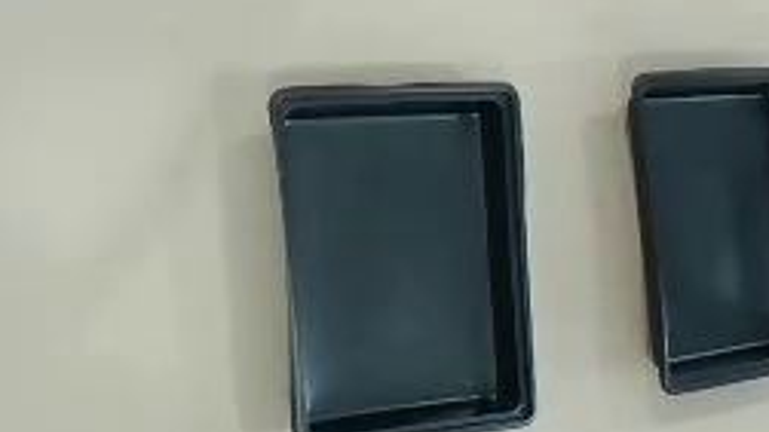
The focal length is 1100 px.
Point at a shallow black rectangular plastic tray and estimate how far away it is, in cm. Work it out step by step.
Location: (721, 139)
Endpoints: (719, 71), (745, 376)
Size in the image = sqrt((745 - 719)**2 + (376 - 71)**2) = 306 px
True size ~ 18.7 cm
Depth = focal length * true size / size in the image = 1100 * 18.7 / 306 = 67.2 cm
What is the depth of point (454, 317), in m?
0.622
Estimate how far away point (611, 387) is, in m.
0.666
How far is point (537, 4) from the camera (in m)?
0.616
